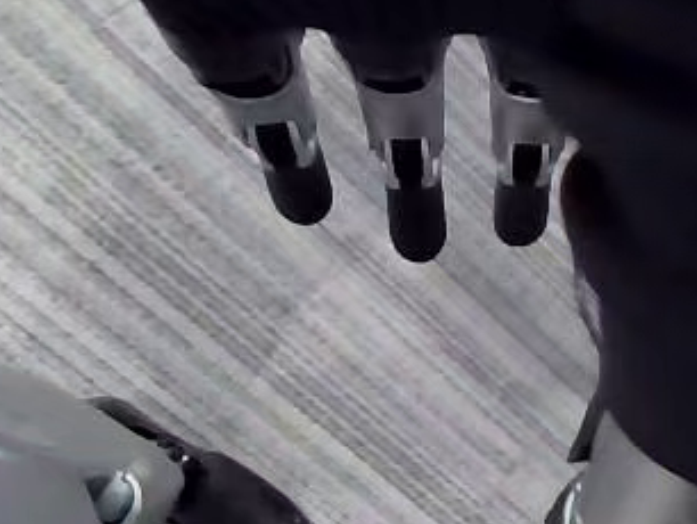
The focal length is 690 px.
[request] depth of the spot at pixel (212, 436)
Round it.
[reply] approx. 52 cm
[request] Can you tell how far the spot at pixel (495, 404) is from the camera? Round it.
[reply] approx. 56 cm
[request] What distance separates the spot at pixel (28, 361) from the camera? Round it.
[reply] approx. 51 cm
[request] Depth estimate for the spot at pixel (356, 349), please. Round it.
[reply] approx. 55 cm
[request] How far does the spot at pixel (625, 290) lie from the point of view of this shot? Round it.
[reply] approx. 6 cm
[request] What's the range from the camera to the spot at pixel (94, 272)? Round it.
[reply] approx. 53 cm
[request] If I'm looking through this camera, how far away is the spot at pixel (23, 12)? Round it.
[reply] approx. 57 cm
